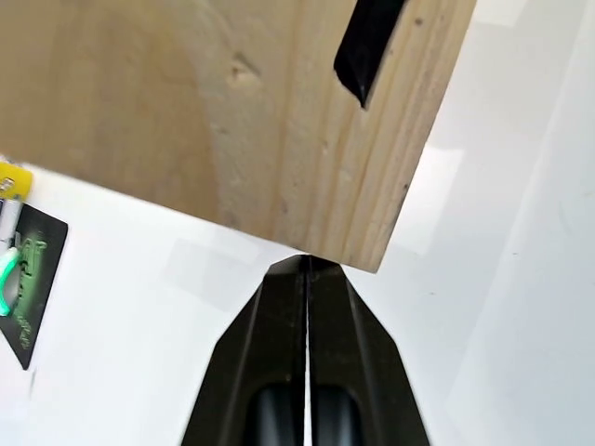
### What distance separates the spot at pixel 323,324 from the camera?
65 mm.

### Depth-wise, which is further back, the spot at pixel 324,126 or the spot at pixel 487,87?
The spot at pixel 487,87.

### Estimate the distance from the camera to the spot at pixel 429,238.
170 mm.

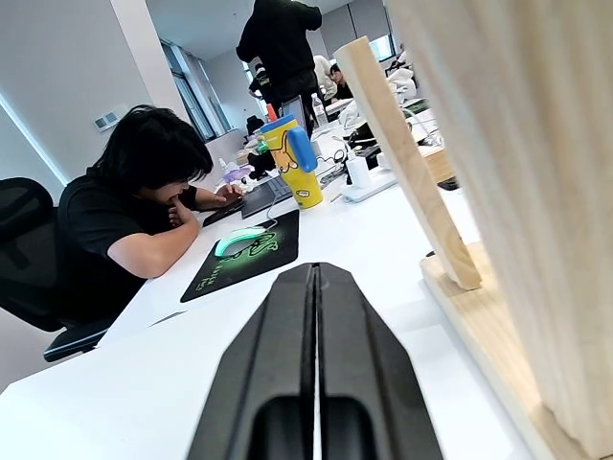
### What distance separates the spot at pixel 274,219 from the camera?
751 mm.

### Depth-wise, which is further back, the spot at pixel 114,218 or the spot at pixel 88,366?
The spot at pixel 114,218.

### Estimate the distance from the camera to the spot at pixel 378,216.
528 mm.

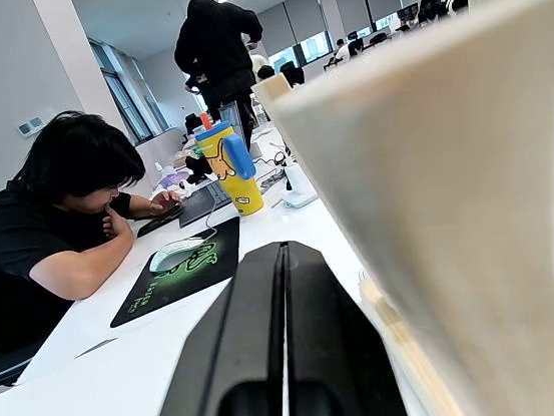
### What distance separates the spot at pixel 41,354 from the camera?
532 mm.

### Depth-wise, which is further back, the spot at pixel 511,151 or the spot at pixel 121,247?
The spot at pixel 121,247.

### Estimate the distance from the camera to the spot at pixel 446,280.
68 mm.

